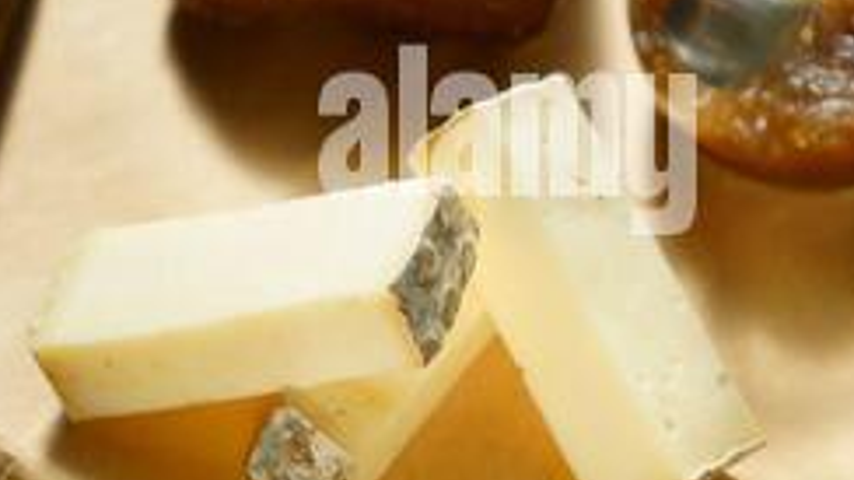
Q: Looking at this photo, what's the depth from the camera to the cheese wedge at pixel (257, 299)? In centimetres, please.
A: ~62.1 centimetres.
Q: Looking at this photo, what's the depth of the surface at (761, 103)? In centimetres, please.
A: ~66.7 centimetres.
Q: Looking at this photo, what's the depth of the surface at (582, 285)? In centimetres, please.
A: ~63.4 centimetres.
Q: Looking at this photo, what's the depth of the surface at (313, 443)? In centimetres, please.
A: ~63.2 centimetres.
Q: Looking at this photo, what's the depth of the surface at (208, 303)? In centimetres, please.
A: ~62.4 centimetres.
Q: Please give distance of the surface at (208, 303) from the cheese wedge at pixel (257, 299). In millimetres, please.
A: ~10 millimetres.
